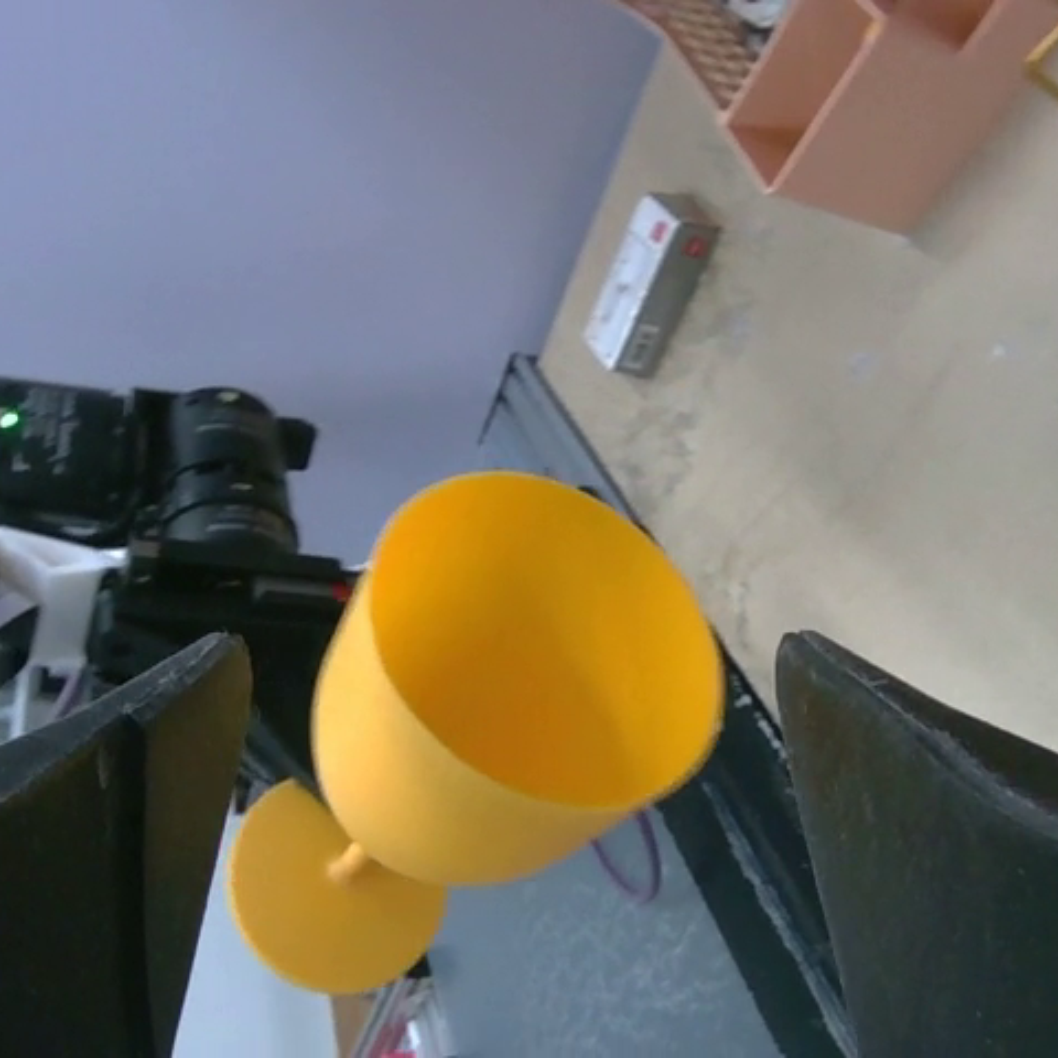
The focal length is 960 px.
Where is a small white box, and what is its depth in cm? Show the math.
Position in the image: (671, 236)
Opposite edges: (616, 368), (687, 197)
Apparent span = √((687 − 616)² + (368 − 197)²) = 185 px
True span ≈ 12.0 cm
Depth = focal length × true span / apparent span = 960 × 12.0 / 185 = 62.3 cm
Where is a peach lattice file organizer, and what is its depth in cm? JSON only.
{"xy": [871, 98], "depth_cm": 40.9}
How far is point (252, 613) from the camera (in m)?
0.342
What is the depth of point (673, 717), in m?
0.208
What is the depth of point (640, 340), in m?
0.652
